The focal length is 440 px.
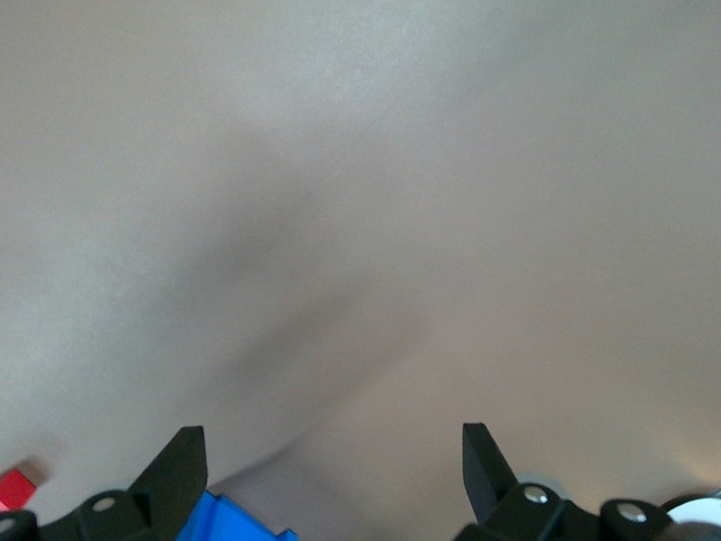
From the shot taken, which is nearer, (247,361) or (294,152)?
(294,152)

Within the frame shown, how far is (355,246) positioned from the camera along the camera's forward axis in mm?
435

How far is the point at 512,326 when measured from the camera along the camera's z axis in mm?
485

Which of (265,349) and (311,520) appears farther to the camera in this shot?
(311,520)

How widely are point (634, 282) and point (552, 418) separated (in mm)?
191

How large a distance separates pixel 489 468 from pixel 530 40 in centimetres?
39.3

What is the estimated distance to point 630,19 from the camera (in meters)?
0.391

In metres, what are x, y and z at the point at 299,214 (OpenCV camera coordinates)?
(-0.061, -0.055, 0.418)

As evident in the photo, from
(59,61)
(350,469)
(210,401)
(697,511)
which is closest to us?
(59,61)

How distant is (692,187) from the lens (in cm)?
45.2

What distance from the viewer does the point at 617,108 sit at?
1.367 ft

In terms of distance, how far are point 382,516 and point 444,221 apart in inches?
15.39

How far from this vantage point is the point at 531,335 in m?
0.492

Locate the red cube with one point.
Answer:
(16,489)

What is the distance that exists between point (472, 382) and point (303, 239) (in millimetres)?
257

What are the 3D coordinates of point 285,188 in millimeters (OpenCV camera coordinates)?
(-72, -78, 408)

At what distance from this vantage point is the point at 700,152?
0.440 meters

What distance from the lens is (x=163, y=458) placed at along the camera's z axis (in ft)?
0.404
